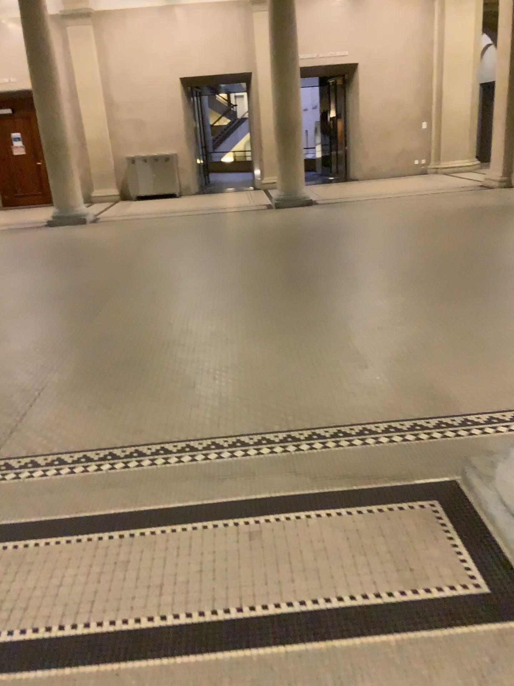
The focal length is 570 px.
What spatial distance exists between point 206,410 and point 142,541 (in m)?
1.05

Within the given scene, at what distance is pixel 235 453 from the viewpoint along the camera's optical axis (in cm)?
265

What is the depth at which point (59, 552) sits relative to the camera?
208cm

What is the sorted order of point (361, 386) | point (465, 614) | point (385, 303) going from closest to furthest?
point (465, 614) < point (361, 386) < point (385, 303)

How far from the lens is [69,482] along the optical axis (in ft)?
8.32

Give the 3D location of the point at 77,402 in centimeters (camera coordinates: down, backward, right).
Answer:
(38, -331, -103)

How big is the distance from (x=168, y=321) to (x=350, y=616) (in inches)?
124

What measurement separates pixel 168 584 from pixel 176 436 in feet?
3.29

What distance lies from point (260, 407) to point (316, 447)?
511 mm

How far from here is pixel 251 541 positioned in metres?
2.07

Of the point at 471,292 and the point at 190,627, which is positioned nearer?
the point at 190,627

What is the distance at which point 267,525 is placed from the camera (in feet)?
7.03

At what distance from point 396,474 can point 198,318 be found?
253 centimetres

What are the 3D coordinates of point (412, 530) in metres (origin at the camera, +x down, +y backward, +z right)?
(0.70, -2.05, 0.56)

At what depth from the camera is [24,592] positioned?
1.91 meters

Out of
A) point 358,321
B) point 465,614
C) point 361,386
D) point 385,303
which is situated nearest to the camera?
point 465,614

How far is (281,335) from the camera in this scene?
4090mm

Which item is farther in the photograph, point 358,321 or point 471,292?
point 471,292

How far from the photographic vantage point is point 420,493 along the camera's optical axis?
2.25m

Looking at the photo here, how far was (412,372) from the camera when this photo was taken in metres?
3.32

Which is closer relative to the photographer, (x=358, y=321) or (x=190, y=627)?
(x=190, y=627)

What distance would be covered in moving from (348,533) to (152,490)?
85cm

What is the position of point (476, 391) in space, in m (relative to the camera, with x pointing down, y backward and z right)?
(0.29, -3.01, 1.17)
